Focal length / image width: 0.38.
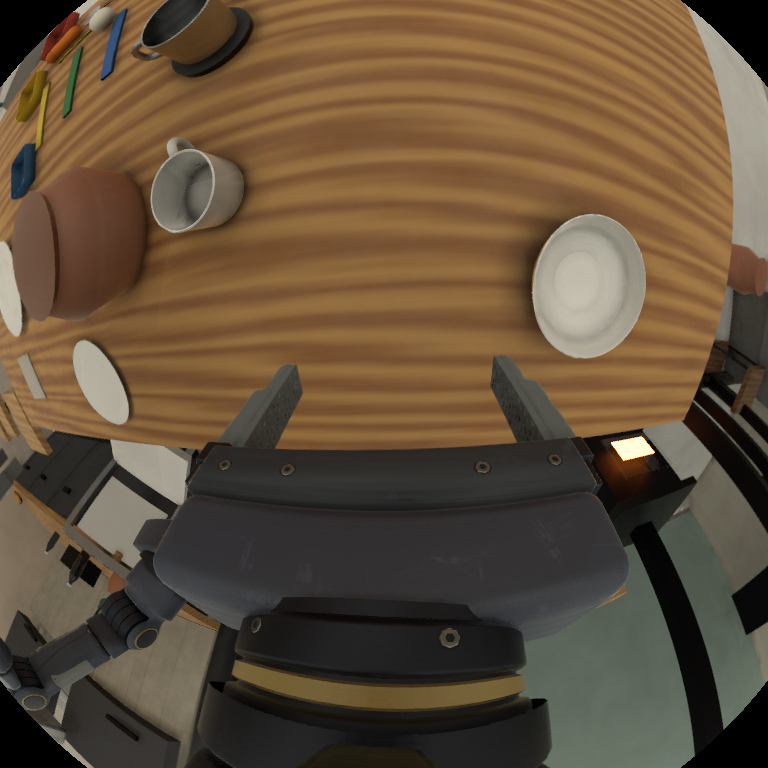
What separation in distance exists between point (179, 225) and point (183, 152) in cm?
8.4

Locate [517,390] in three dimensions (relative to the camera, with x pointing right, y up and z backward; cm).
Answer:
(6.0, -0.3, -12.2)

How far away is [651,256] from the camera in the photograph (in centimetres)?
25.6

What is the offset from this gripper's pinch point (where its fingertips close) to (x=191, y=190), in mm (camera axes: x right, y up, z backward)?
(-238, 228, -80)

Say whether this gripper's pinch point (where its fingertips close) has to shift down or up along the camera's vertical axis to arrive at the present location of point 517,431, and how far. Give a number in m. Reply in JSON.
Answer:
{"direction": "down", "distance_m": 0.026}

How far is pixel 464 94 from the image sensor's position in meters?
0.193

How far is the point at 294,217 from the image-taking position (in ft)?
0.901

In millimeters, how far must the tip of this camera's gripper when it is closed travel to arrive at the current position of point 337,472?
98

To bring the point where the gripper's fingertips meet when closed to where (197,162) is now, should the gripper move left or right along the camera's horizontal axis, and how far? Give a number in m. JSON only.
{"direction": "left", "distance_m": 0.215}

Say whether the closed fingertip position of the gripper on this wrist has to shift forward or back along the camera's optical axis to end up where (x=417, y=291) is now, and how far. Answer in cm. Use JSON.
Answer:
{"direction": "forward", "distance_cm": 15.1}

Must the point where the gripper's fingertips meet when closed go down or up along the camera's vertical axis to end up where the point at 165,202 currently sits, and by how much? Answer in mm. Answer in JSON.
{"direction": "up", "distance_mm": 197}

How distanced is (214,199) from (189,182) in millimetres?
101

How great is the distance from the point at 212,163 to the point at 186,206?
10.2 cm

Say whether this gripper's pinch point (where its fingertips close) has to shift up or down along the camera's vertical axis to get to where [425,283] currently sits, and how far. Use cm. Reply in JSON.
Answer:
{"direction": "up", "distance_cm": 10.6}

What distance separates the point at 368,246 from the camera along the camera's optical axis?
0.291 meters

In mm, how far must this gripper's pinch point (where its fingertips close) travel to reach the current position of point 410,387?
217

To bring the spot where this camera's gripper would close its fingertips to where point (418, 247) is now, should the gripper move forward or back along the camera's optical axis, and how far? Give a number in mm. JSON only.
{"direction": "forward", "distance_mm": 126}

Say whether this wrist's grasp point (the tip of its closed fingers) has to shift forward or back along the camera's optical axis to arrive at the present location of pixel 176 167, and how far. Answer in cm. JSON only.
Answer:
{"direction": "forward", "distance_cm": 3.2}

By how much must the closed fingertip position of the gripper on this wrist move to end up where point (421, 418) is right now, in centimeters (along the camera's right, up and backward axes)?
(4.6, -5.3, -23.9)

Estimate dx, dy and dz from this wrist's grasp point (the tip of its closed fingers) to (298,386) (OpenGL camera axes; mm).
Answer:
(-55, -7, 0)
